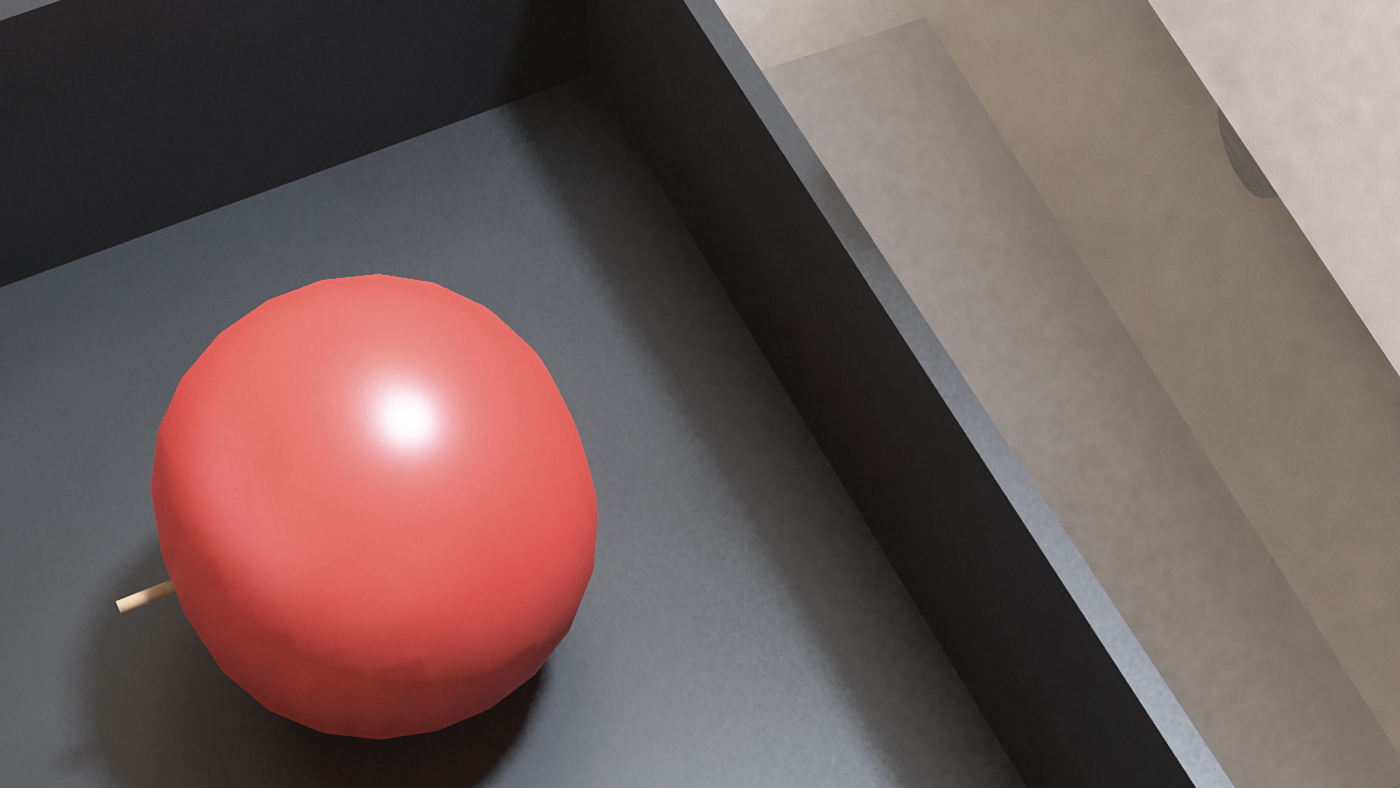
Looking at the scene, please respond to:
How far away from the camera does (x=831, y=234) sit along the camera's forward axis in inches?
18.36

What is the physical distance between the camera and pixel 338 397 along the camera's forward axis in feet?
1.425

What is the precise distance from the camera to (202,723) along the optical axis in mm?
492

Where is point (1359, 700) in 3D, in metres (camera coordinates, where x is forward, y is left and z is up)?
(0.491, -0.123, -0.057)

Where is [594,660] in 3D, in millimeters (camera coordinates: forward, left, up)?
(498, 20, -50)

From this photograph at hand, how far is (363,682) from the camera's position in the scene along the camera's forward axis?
441 millimetres

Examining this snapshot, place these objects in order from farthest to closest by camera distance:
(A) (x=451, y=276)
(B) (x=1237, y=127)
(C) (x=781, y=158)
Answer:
(A) (x=451, y=276), (C) (x=781, y=158), (B) (x=1237, y=127)

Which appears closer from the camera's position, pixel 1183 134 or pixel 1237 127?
pixel 1237 127

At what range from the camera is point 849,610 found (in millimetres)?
503

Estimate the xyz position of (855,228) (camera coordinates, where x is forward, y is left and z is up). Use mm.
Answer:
(465, -27, 29)

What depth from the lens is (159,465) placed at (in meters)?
0.453

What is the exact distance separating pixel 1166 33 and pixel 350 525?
0.251 meters

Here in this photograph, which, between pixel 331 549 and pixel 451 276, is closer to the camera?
pixel 331 549

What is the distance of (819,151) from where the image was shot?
0.573 meters

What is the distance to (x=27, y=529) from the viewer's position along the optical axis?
518mm

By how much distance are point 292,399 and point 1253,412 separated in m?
0.203

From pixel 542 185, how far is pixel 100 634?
0.137m

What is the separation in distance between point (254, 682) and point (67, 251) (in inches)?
5.64

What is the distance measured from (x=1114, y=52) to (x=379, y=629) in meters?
0.241

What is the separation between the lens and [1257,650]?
1.632ft

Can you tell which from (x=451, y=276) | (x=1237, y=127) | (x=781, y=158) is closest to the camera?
(x=1237, y=127)

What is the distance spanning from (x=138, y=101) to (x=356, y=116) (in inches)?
1.99
